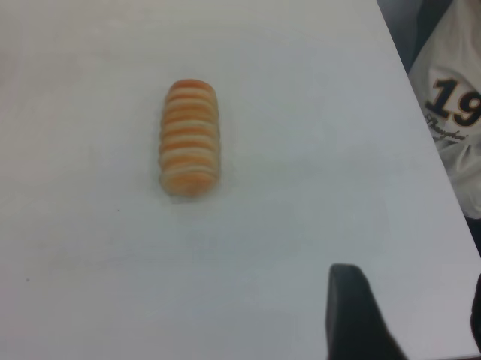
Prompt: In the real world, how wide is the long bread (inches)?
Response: 2.5

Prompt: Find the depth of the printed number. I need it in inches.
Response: 25.8

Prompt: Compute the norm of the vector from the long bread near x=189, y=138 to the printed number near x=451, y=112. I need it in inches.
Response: 15.9

